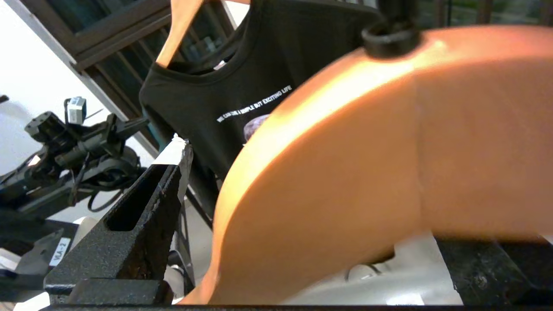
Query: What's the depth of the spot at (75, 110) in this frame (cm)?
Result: It's about 53.8 cm away.
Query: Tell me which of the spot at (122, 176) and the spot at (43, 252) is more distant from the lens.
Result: It's the spot at (122, 176).
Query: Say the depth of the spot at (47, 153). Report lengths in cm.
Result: Close to 54.4 cm.
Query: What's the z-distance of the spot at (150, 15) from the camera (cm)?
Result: Somewhere near 137.8 cm.
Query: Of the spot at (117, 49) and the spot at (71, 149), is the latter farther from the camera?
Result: no
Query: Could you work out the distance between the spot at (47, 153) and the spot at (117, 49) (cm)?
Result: The distance is about 102.6 cm.
